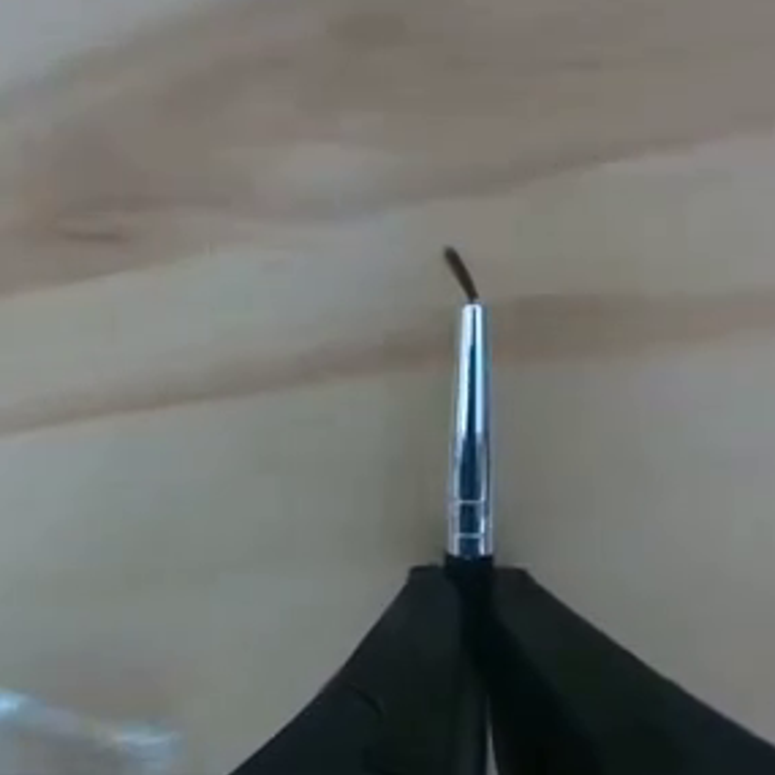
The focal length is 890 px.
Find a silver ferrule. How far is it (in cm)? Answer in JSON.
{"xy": [463, 545], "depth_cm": 11.0}
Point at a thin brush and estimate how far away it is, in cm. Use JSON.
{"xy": [463, 444], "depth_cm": 11.0}
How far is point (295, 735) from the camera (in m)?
0.065
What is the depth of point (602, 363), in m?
0.107
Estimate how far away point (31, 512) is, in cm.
12.1
